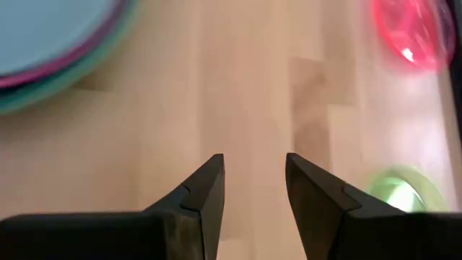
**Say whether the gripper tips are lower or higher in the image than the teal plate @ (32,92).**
Lower.

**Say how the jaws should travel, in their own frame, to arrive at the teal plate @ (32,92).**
Left by 4.7 inches, up by 1.2 inches, forward by 1.2 inches.

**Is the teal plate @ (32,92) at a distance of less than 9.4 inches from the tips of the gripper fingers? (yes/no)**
Yes.

